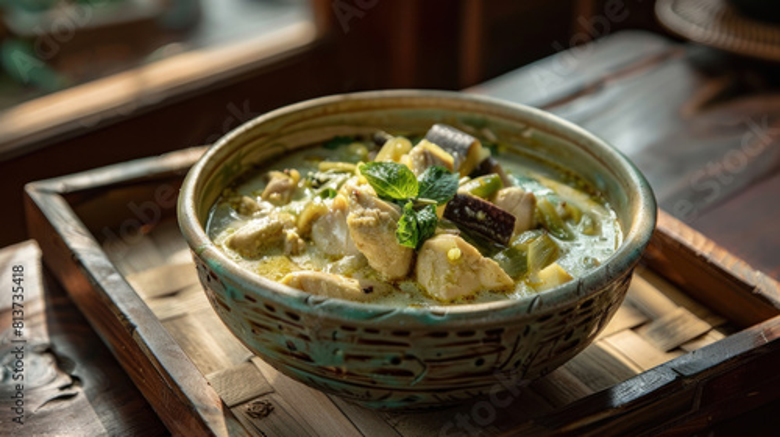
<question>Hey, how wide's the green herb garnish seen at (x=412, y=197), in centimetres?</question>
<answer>Just about 3.6 cm.</answer>
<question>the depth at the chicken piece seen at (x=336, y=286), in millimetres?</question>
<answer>Estimated at 456 mm.</answer>
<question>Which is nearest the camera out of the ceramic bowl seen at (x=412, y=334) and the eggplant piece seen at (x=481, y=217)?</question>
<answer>The ceramic bowl is nearer the lens.</answer>
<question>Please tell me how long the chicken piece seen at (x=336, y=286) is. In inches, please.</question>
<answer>I'd say 1.6 in.</answer>
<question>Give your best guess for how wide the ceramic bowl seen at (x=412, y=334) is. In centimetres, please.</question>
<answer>I'd say 15.9 cm.</answer>
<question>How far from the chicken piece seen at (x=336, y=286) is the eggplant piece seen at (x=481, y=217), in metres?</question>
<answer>Roughly 0.072 m.</answer>
